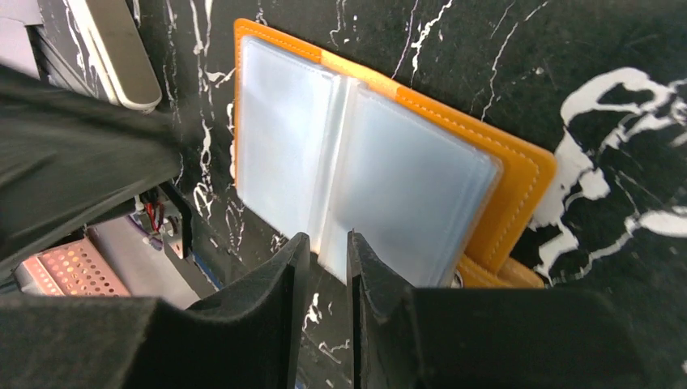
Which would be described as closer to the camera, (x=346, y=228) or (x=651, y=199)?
(x=651, y=199)

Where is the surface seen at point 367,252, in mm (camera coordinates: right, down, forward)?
(8, 18, 115)

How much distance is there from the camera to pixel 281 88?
0.521ft

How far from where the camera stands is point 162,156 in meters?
0.115

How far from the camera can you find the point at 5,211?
113 millimetres

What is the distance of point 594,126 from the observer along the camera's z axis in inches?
3.74

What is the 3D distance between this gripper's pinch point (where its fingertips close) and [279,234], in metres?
0.081

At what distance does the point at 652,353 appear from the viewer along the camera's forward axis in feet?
0.098

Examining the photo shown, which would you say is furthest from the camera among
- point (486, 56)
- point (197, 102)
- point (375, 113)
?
point (197, 102)

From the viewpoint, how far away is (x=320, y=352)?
240 mm

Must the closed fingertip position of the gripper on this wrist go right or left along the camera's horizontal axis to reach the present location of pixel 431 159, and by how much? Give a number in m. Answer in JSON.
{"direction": "right", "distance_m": 0.037}

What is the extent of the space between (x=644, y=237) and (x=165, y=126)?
0.151 metres

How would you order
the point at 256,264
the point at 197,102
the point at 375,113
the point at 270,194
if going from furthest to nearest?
the point at 256,264
the point at 197,102
the point at 270,194
the point at 375,113

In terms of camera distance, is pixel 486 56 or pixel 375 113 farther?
pixel 375 113

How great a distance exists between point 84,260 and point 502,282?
2.506 ft

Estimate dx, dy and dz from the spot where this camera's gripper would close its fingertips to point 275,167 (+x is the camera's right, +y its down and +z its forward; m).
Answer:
(-0.028, -0.033, 0.032)

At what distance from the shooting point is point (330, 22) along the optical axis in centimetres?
14.3

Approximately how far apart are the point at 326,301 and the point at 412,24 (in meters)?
0.155

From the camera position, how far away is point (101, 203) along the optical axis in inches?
4.71

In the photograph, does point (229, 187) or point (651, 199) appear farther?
point (229, 187)

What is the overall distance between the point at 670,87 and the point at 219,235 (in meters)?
0.278

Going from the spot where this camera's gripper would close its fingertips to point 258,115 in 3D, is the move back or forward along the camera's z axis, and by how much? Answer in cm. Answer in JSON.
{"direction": "forward", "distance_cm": 2.7}

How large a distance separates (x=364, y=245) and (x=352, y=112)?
0.171 ft

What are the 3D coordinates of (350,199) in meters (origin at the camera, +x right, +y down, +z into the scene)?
(0.003, 0.001, 0.152)

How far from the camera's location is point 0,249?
11.7cm

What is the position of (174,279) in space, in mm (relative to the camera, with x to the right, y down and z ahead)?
(-203, 97, 419)

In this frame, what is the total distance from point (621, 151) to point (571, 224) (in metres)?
0.025
